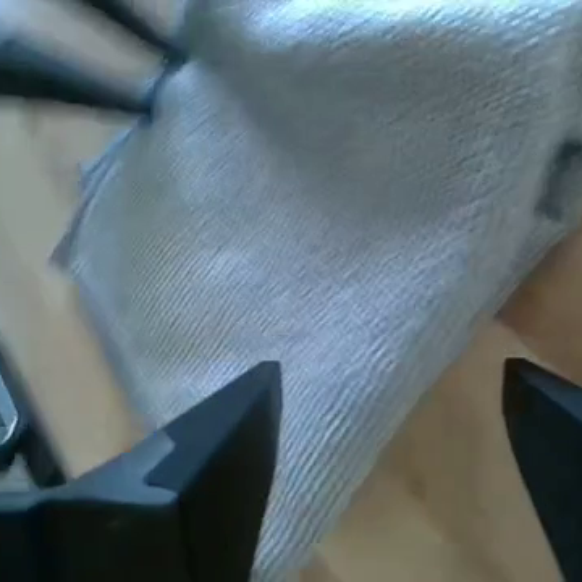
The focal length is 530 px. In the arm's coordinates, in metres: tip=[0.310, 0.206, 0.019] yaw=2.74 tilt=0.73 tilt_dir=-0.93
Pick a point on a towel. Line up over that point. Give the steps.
Towel: pixel (338, 210)
Spot straight below the gripper: (436, 371)
Error right in the picture ≈ -0.029 m
Error up in the picture ≈ 0.040 m
Picture right, in the arm's axes = (cos(yaw), sin(yaw)) = (cos(2.74), sin(2.74)) = (-0.920, 0.391)
Picture up, in the arm's axes = (-sin(yaw), cos(yaw)) = (-0.391, -0.920)
Move = error right × picture right + error up × picture up = -0.029 × (-0.920, 0.391) + 0.040 × (-0.391, -0.920) = (0.011, -0.048) m
Goal = tip + move = (0.310, 0.206) + (0.011, -0.048) = (0.321, 0.158) m
Length of the move = √(0.011² + (-0.048)²) = 0.049 m
Lined up to begin with (within 0.02 m)? 0.049 ≥ 0.02, so no
